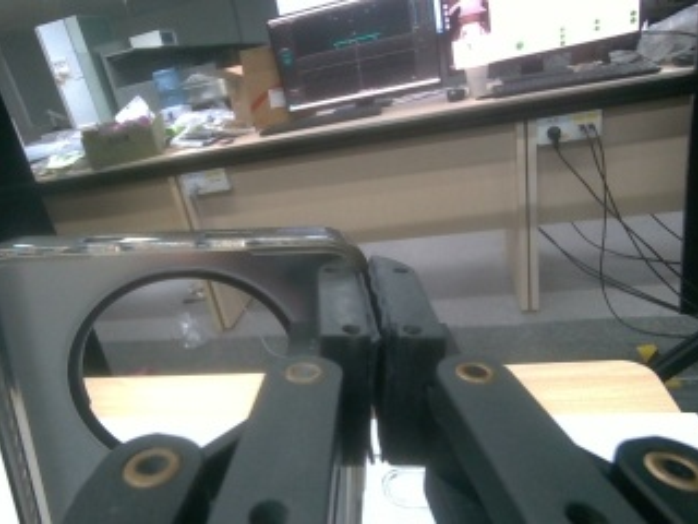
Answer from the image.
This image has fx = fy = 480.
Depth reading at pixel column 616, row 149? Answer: 1.40m
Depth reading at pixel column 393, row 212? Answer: 1.67m
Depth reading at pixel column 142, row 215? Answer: 1.77m
